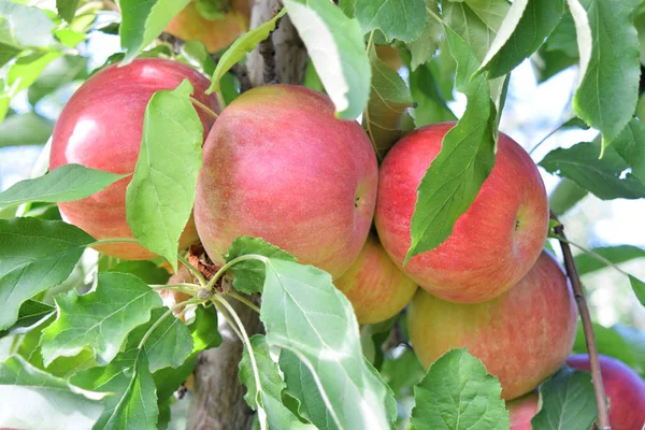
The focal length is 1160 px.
the apple at (116, 143) grip opening - 8cm
camera-to-apple at (116, 143) distance - 49cm
real distance the green leaf at (457, 159) to the apple at (116, 143) - 15cm
